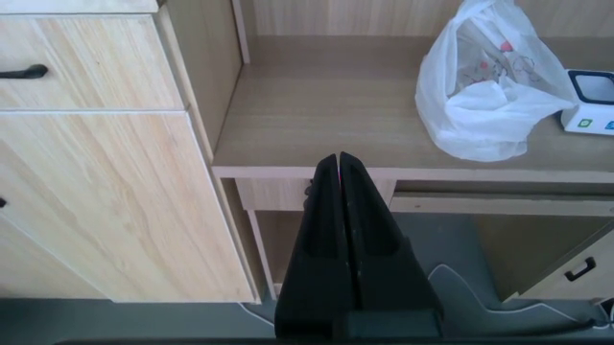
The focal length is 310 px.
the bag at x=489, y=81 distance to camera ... 47 cm
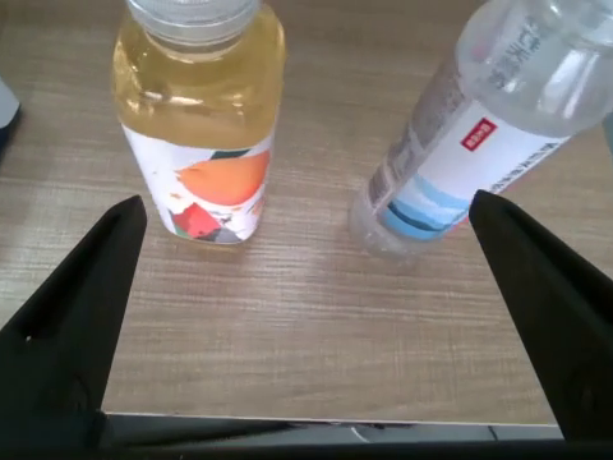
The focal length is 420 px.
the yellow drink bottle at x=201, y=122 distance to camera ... 14 cm
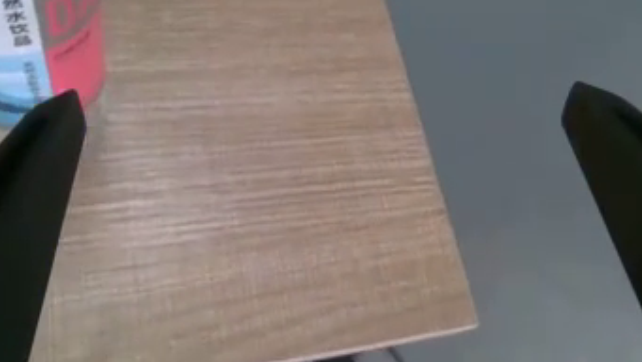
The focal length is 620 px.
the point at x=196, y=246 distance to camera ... 28 cm
